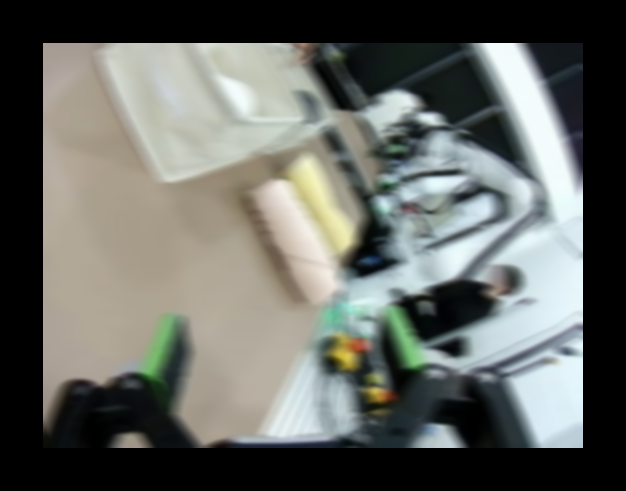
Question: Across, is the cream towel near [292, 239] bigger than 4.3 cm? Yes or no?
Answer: yes

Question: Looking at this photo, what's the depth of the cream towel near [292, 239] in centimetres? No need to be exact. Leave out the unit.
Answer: 54

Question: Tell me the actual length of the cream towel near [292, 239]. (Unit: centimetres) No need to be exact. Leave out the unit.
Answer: 21

